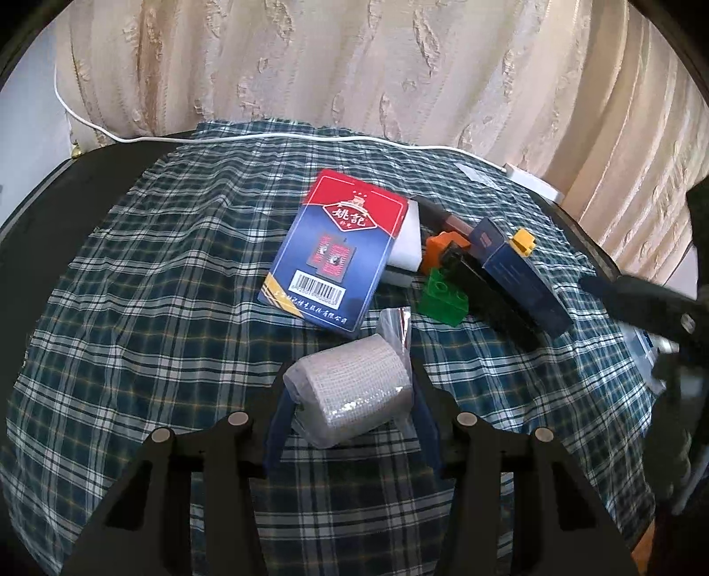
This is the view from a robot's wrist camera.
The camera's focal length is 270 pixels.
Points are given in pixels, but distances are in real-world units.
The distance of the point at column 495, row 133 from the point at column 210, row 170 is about 52.6 cm.
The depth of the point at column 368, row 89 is 36.9 cm.
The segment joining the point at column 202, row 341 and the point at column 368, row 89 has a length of 46.2 cm.
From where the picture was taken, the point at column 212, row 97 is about 33.2 cm away.
